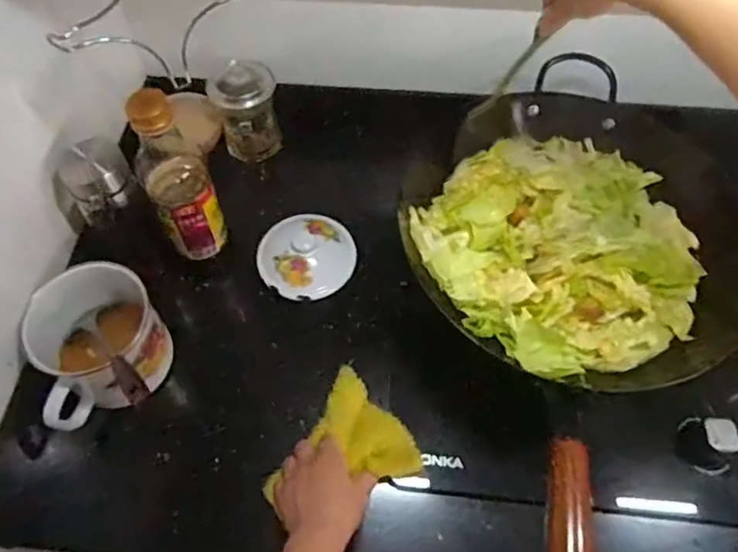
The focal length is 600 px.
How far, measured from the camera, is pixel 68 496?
63.4 centimetres

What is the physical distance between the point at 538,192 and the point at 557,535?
363 millimetres

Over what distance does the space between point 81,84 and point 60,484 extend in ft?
1.364

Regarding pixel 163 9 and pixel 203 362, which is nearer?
pixel 163 9

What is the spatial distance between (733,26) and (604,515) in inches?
20.35

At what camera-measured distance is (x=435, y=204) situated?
2.135 ft

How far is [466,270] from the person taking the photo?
1.992 ft

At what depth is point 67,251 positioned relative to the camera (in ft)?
2.182

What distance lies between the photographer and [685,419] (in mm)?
650

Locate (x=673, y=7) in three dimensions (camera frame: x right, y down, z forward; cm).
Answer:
(16.9, -15.0, 32.6)

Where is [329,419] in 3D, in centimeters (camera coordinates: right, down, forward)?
(-4.3, 15.1, 66.0)

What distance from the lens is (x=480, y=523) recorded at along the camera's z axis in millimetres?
634

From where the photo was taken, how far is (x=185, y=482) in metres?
0.736

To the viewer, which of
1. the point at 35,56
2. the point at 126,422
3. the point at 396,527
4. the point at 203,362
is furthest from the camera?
the point at 203,362

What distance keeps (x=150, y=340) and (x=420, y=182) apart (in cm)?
42.4

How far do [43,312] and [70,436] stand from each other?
0.138 metres

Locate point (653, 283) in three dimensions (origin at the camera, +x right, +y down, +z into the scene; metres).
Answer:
(0.283, 0.006, 0.609)

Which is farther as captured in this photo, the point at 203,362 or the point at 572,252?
the point at 203,362

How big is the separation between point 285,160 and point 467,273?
349 millimetres

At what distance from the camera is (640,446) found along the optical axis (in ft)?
2.185

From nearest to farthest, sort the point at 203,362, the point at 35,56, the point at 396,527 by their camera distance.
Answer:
the point at 35,56 → the point at 396,527 → the point at 203,362

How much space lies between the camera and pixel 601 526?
65.6 cm

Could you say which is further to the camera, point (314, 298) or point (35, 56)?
point (314, 298)
